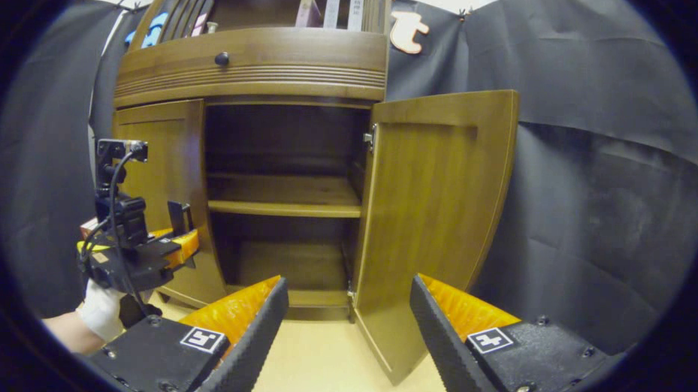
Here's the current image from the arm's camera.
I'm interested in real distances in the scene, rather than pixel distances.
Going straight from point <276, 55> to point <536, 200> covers 0.847 m.
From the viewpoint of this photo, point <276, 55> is 0.324 m away.
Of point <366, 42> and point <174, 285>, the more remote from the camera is point <174, 285>.
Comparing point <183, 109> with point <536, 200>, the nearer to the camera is point <183, 109>.
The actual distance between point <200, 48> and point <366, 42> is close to 0.306 m.
